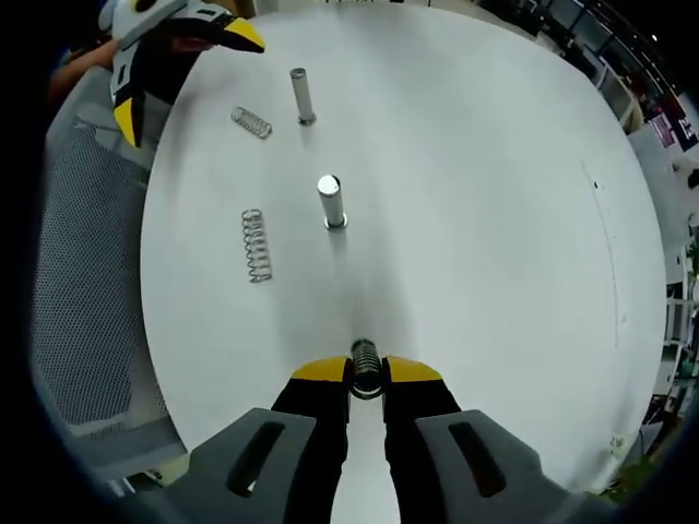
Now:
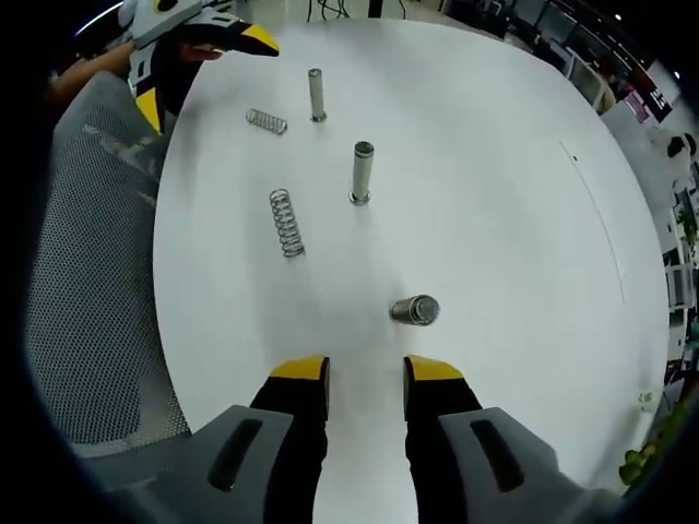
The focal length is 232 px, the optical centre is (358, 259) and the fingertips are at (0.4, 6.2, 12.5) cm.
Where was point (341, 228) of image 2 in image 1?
[313, 255]
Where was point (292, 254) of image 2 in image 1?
[261, 279]
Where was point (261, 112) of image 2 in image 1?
[247, 112]
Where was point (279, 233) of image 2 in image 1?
[248, 256]
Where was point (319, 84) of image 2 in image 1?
[304, 86]
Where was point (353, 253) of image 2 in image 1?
[322, 285]
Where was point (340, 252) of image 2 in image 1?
[308, 282]
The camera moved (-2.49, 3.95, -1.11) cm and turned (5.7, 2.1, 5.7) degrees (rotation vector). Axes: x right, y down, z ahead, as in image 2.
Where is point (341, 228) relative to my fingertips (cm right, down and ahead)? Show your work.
Match in image 1: (313, 255)
Lens distortion: small
Without the rotation = (313, 255) rotated by (-5.7, -2.1, -5.7) degrees = (305, 283)
Parallax in y = 283 - 228 = 55 px
Pixels from centre = 283 - 259 = 24 px
Depth = (focal length × move down - pixels from centre × move ahead) / parallax = (232 × 3.95 - 24 × (-1.11)) / 55 = (916.4 - (-26.64)) / 55 = 943.04 / 55 = 17.1 cm
Right of the camera = (x - centre x) × depth / focal length = (341 - 358) × 17.1 / 232 = -1.3 cm
Down from the camera = (y - centre y) × depth / focal length = (228 - 259) × 17.1 / 232 = -2.3 cm
Offset = (right, down, depth) - fingertips = (-1.3, -2.3, 17.1) - (0.4, 6.2, 12.5) = (-1.7, -8.5, 4.6) cm
Would closing now pinch that exact spot? no
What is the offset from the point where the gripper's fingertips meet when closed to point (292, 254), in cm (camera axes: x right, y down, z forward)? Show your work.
Match in image 1: (261, 279)
Lens distortion: small
Without the rotation = (261, 279) rotated by (-5.7, -2.1, -5.7) degrees = (253, 313)
Parallax in y = 313 - 254 = 59 px
Pixels from centre = 313 - 259 = 54 px
Depth = (focal length × move down - pixels from centre × move ahead) / parallax = (232 × 3.95 - 54 × (-1.11)) / 59 = (916.4 - (-59.94)) / 59 = 976.34 / 59 = 16.5 cm
Right of the camera = (x - centre x) × depth / focal length = (292 - 358) × 16.5 / 232 = -4.7 cm
Down from the camera = (y - centre y) × depth / focal length = (254 - 259) × 16.5 / 232 = -0.4 cm
Offset = (right, down, depth) - fingertips = (-4.7, -0.4, 16.5) - (0.4, 6.2, 12.5) = (-5.1, -6.6, 4.0) cm
Would closing now pinch that exact spot? no
